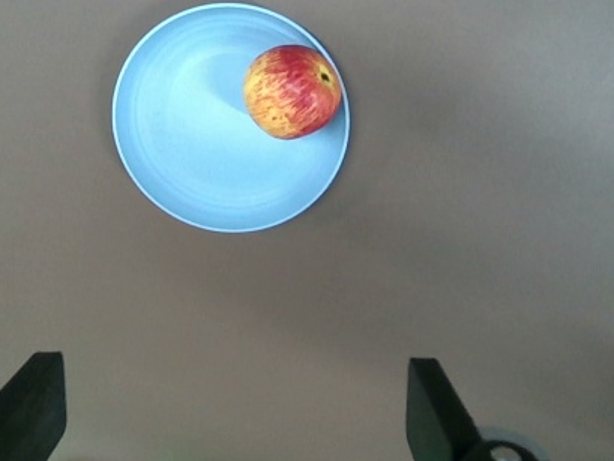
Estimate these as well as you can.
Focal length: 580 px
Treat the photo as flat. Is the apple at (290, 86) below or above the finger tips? In the photo, the apple at (290, 86) is above the finger tips.
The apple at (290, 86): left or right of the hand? The answer is right.
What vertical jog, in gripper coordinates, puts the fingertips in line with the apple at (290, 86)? Move 10.1 cm up.
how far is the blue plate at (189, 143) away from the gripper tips About 36.7 cm straight-line.
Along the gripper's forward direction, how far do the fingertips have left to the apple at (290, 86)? 27.2 cm forward.
